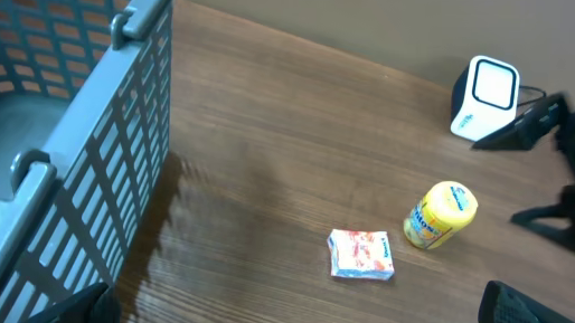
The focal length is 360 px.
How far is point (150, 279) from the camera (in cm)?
39.3
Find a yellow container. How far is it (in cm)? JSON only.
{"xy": [444, 212], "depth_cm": 41.4}
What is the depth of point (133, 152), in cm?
29.2
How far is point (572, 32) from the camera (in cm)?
57.7
